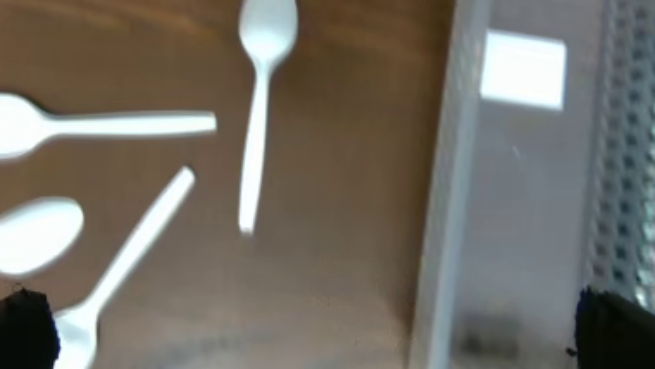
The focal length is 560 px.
Q1. What side-to-side motion aligns the claw with the white basket at (571, 150), in inches?
A1. 6.8 in to the right

Q2. Forward gap along the gripper's axis between gripper tips and the white basket at (571, 150), in inches?
A2. 10.0 in

